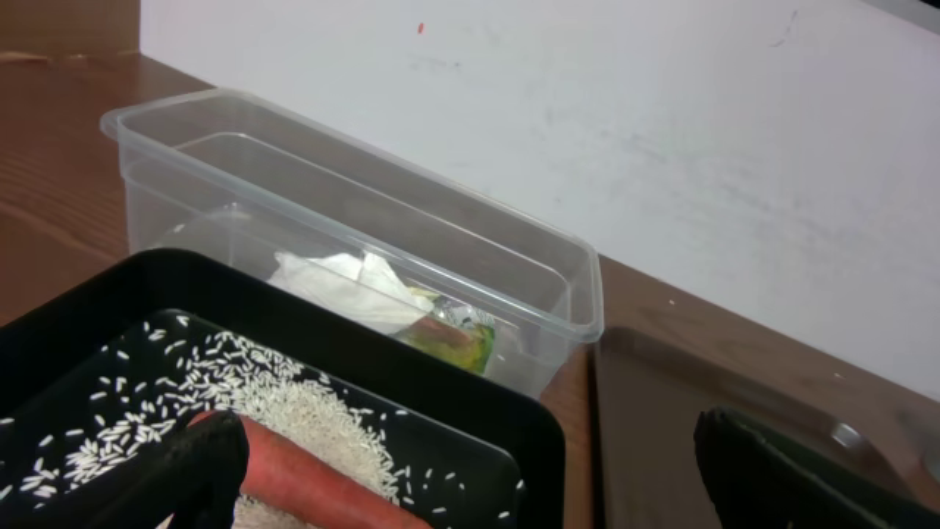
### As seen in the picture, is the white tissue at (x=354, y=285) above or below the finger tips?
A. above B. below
A

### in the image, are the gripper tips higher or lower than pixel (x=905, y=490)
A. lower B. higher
B

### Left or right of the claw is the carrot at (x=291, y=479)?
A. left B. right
A

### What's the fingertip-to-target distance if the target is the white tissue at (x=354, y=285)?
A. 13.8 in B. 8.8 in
B

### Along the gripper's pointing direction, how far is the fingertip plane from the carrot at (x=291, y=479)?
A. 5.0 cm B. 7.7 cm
B

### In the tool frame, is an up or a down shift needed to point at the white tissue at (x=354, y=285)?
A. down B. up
A

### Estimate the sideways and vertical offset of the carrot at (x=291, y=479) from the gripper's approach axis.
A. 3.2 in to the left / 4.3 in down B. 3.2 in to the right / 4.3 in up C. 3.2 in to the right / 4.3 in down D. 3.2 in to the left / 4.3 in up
A

